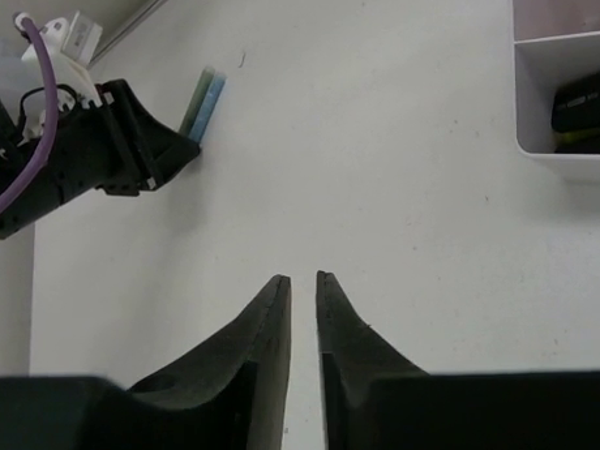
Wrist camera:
(1) Tell me the distance between the camera and the spot at pixel x=75, y=257. Round it. Answer in a sentence.
Solution: It's about 71 cm away.
(2) Tell me the distance between the camera and the spot at pixel x=155, y=185. Round it. Answer in a sentence.
Solution: It's about 46 cm away.
(3) Tell me the distance between the camera and the spot at pixel x=424, y=196. Round it. Answer in a sentence.
Solution: It's about 35 cm away.
(4) Tell me the distance between the camera and the spot at pixel x=309, y=60. Round it. Answer in a sentence.
Solution: It's about 45 cm away.
(5) Tell me the distance between the camera and the spot at pixel x=553, y=317. Round it. Answer in a sentence.
Solution: It's about 29 cm away.
(6) Tell me the distance between the camera and the spot at pixel x=418, y=38. Round it. Answer in a sentence.
Solution: It's about 37 cm away.
